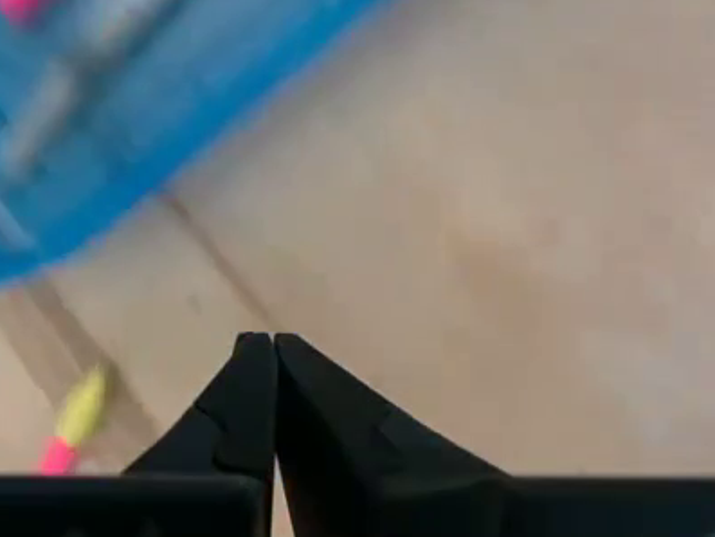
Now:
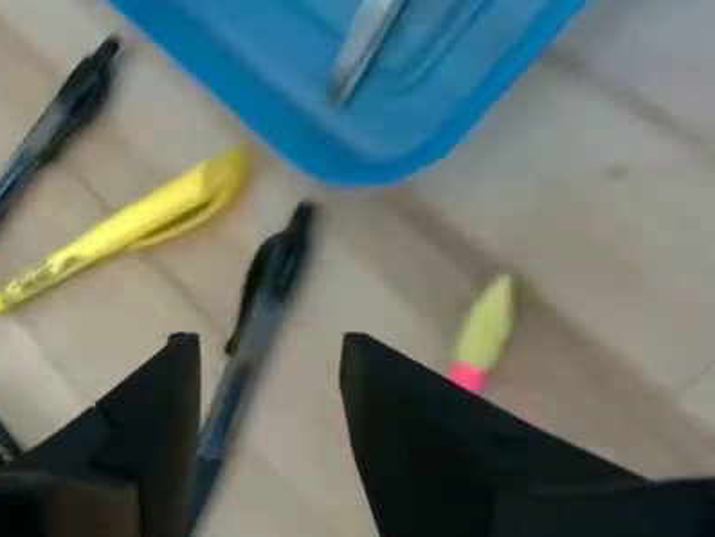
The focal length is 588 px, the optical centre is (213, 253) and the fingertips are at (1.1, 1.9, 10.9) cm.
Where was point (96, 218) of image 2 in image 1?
out of view
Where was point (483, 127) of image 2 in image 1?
[110, 239]
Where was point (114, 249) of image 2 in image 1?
out of view
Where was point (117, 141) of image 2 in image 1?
out of view
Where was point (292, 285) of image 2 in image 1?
out of view
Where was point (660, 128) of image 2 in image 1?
[227, 279]
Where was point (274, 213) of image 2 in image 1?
out of view
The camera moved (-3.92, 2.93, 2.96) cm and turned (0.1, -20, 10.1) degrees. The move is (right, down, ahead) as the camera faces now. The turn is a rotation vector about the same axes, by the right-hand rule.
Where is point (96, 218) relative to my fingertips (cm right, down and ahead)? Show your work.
Same point in image 1: out of view, so can't triangulate
Depth ≈ 22.7 cm
Right of the camera = (x - centre x) × depth / focal length = (96 - 213) × 22.7 / 588 = -4.5 cm
Down from the camera = (y - centre y) × depth / focal length = (218 - 253) × 22.7 / 588 = -1.4 cm
Offset = (right, down, depth) - fingertips = (-4.5, -1.4, 22.7) - (1.1, 1.9, 10.9) = (-5.6, -3.3, 11.8) cm
Between the fingers? no
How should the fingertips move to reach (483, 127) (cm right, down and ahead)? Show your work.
Same point in image 1: (110, 239)
Lens distortion: small
With the camera's turn undone = (110, 239) rotated by (-0.1, 20, -10.1) degrees = (316, 240)
Parallax in x = 316 - 483 = -167 px
Pixels from centre = 316 - 213 = 103 px
Depth = (focal length × move right - pixels from centre × move ahead) / parallax = (588 × (-3.92) - 103 × 2.96) / (-167) = (-2304.96 - 304.88) / (-167) = -2609.84 / (-167) = 15.6 cm
Right of the camera = (x - centre x) × depth / focal length = (483 - 213) × 15.6 / 588 = 7.2 cm
Down from the camera = (y - centre y) × depth / focal length = (127 - 253) × 15.6 / 588 = -3.3 cm
Offset = (right, down, depth) - fingertips = (7.2, -3.3, 15.6) - (1.1, 1.9, 10.9) = (6.1, -5.2, 4.7) cm
Between the fingers? no
